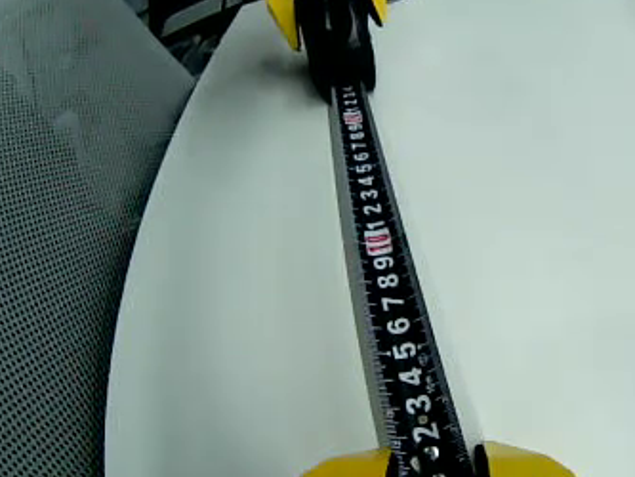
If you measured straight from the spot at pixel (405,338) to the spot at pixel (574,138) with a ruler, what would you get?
6.3 inches or so.

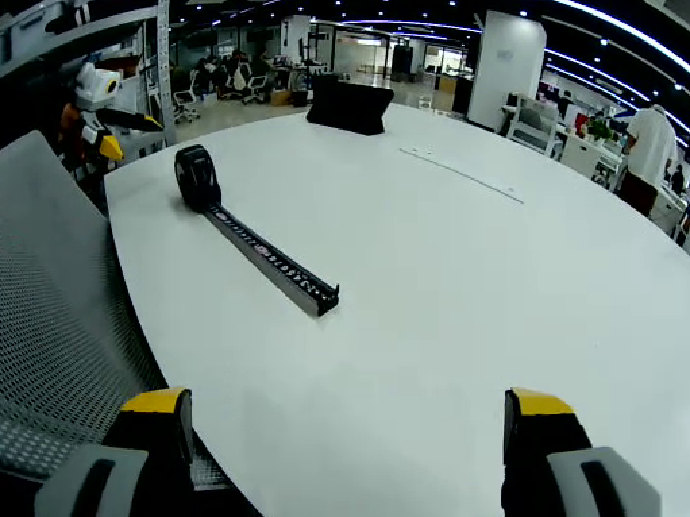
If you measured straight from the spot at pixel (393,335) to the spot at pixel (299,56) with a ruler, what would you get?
241.5 inches or so.

